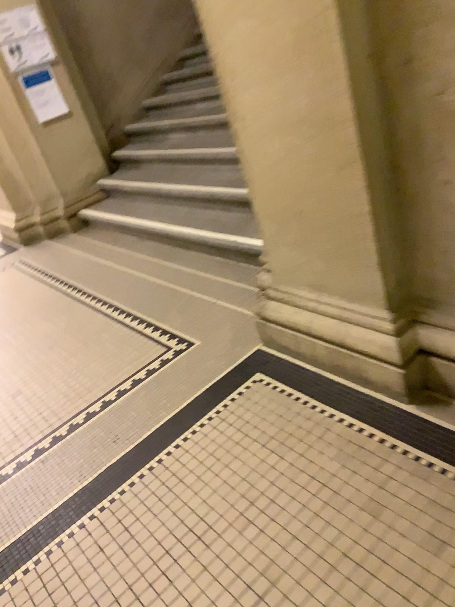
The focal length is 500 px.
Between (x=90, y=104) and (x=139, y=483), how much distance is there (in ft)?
13.1

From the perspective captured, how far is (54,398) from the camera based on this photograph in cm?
229

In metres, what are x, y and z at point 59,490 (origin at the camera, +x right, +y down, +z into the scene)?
(-0.59, 0.68, 1.76)

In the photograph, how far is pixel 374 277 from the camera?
5.23 ft

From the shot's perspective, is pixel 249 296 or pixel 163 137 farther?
pixel 163 137

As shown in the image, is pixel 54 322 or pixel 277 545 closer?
pixel 277 545

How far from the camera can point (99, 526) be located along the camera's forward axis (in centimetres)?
157

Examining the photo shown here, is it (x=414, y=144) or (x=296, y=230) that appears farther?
(x=296, y=230)

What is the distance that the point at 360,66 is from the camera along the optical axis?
128cm

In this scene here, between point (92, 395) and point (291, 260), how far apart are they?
106 cm

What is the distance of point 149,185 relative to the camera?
4.18 meters

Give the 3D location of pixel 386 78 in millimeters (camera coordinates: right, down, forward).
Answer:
(425, -581, 1332)

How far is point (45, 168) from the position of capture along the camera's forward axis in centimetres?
453

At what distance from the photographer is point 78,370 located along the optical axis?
2438mm

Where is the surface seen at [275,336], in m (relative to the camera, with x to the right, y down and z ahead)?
(0.20, 0.17, 2.10)

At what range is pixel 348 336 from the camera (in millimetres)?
1742

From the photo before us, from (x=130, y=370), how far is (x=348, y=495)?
1.21 m

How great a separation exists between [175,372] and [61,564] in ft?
2.87

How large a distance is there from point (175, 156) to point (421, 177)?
3.20 m

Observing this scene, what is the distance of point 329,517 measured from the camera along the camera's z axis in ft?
4.49

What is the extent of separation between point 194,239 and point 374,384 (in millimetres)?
1899

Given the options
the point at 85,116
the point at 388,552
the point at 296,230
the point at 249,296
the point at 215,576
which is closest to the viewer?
the point at 388,552

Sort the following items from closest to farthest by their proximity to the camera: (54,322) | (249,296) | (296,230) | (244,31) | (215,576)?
1. (215,576)
2. (244,31)
3. (296,230)
4. (249,296)
5. (54,322)
